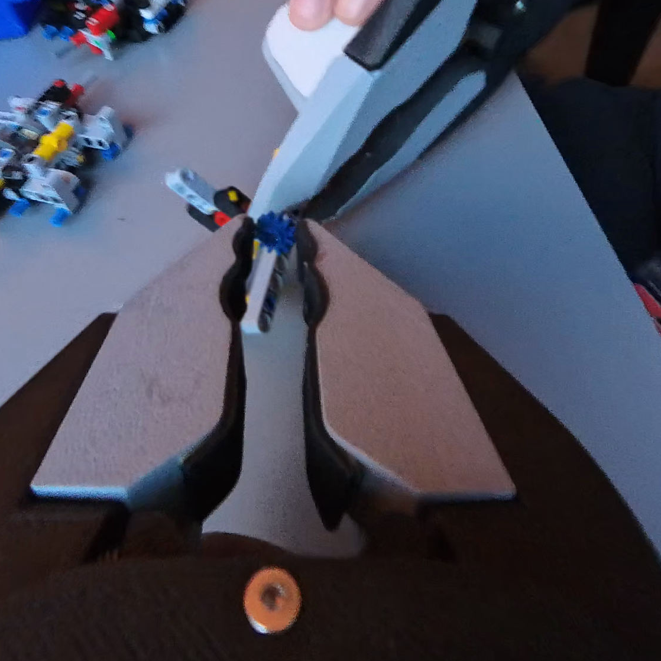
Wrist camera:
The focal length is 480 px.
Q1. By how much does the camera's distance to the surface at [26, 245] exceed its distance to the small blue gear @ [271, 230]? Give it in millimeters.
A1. 64

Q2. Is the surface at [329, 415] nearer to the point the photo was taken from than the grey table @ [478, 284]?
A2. Yep.

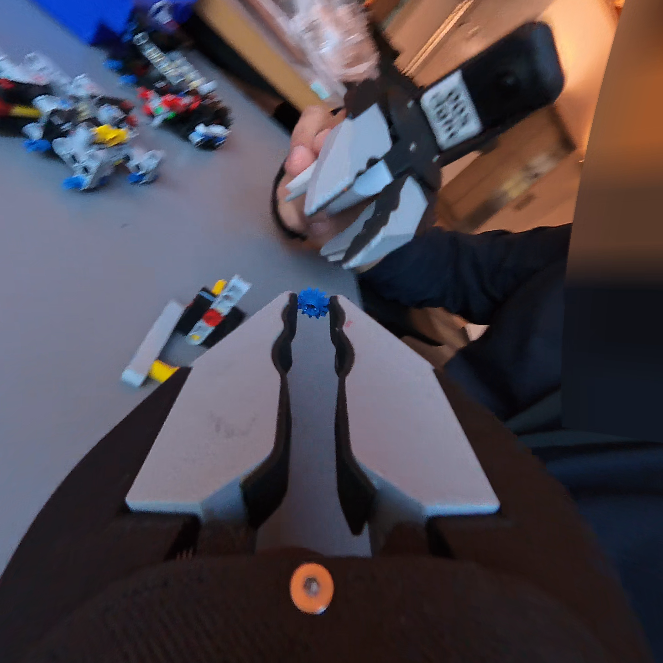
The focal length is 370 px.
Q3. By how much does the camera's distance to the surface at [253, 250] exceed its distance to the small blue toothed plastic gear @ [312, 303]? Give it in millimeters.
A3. 137

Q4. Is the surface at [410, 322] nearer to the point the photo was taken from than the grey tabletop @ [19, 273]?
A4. Nope.

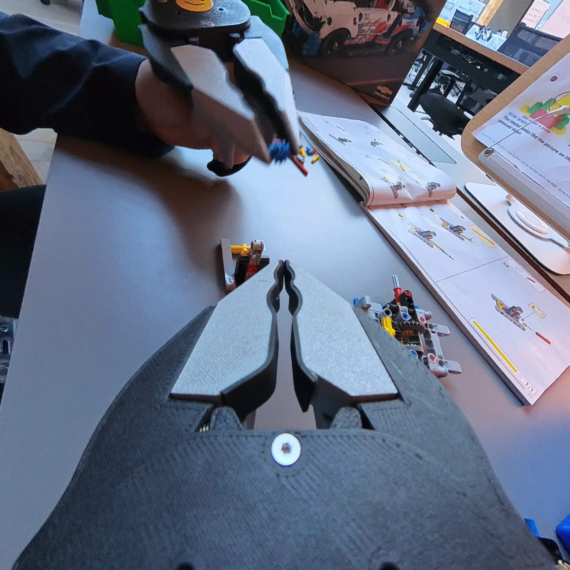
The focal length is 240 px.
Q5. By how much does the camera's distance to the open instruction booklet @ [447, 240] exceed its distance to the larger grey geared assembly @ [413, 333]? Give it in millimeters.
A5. 127

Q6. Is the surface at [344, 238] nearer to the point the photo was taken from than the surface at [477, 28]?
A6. Yep.

